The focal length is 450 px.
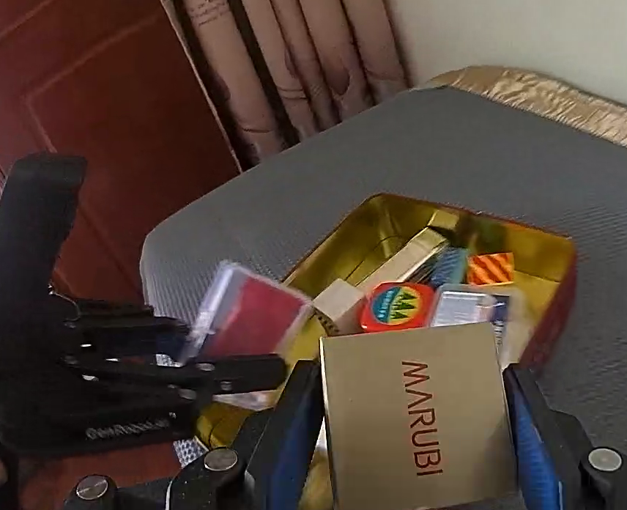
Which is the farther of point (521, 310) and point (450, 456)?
point (521, 310)

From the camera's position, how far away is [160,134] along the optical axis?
942mm

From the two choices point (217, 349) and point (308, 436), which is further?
point (217, 349)

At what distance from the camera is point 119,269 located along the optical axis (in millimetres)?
1074

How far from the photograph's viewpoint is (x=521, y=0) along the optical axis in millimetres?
498

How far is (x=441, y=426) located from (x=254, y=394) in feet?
0.390

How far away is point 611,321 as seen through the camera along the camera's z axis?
0.821 ft

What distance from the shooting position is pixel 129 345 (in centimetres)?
21.7

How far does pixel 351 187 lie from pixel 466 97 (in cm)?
22.8

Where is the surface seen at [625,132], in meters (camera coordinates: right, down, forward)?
(0.327, -0.136, 0.386)

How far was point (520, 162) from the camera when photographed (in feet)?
1.363

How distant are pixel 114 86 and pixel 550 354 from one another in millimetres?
954

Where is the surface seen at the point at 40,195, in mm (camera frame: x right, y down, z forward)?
(-88, -18, 123)

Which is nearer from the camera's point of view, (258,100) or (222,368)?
(222,368)

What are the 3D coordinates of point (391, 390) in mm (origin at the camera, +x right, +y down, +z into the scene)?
(17, 31, 100)

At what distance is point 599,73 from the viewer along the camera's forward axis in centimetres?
45.1

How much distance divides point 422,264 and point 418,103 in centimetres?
36.2

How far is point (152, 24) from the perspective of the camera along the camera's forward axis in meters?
0.826

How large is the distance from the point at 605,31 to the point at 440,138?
0.249 meters

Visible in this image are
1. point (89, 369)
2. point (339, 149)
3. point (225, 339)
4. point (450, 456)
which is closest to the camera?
point (450, 456)

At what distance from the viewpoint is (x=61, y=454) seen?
0.124 meters

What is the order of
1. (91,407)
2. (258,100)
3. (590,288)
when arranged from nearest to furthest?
1. (91,407)
2. (590,288)
3. (258,100)

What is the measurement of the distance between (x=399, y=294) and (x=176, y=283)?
276 mm
